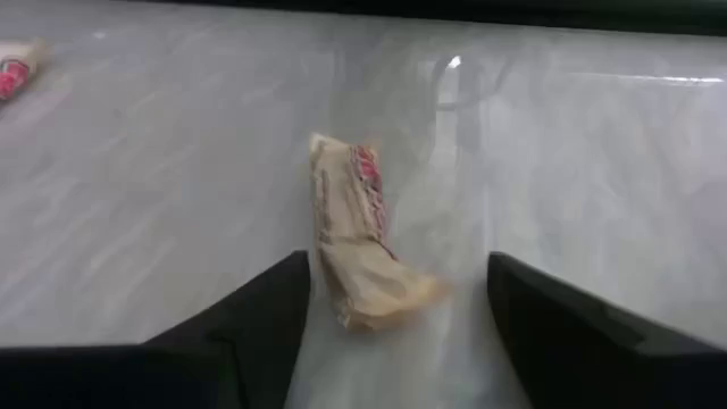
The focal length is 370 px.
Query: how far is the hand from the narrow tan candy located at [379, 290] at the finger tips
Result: The fingertips are 15 mm from the narrow tan candy located at [379, 290].
